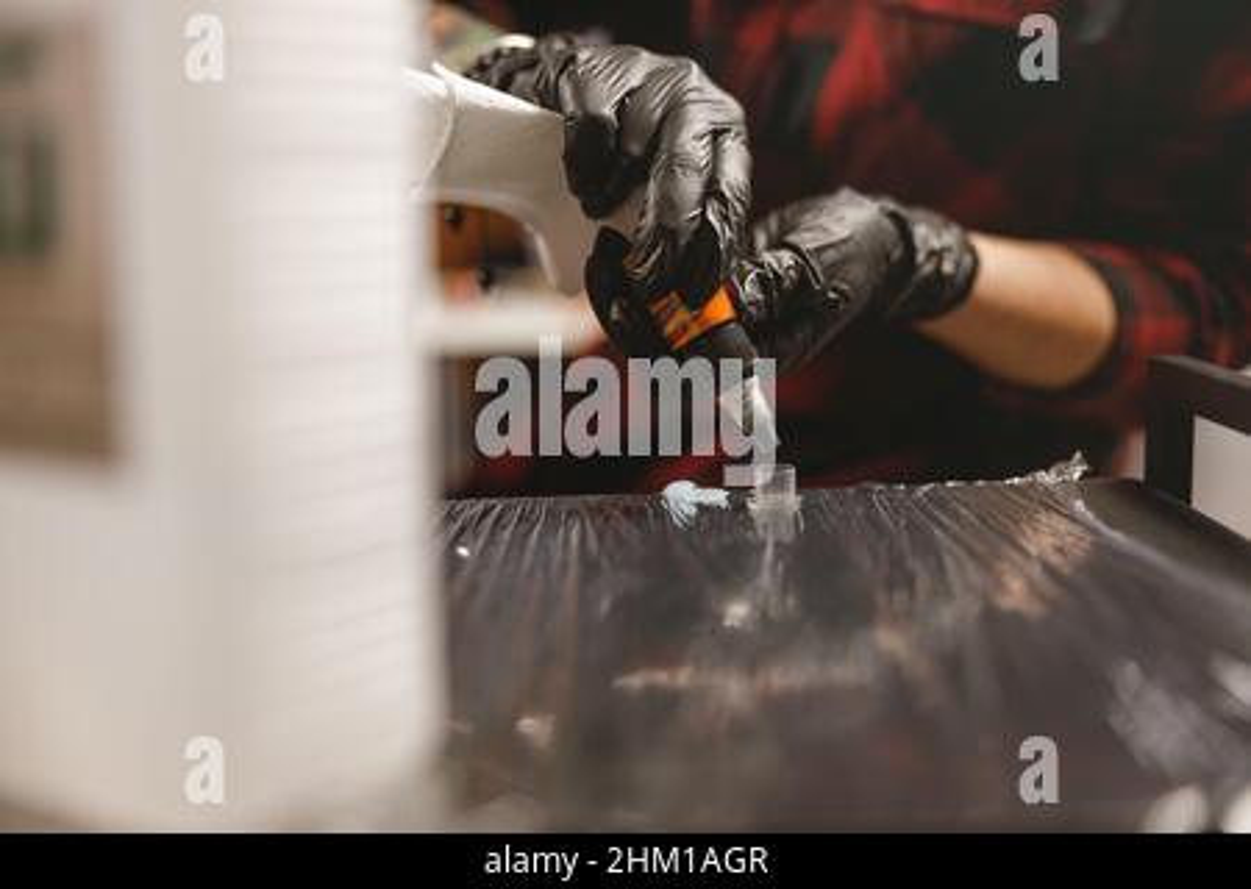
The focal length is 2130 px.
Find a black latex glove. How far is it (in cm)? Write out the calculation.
Location: (643, 151)
Edge pixels: (551, 37), (726, 270)
Size in pixels = sqrt((726 - 551)^2 + (270 - 37)^2) = 291 px
Physical size ≈ 10.5 cm
Depth = focal length * physical size / size in pixels = 2130 * 10.5 / 291 = 76.9 cm
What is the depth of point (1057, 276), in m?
0.81
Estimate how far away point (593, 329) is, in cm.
79.4
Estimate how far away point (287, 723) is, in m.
0.58
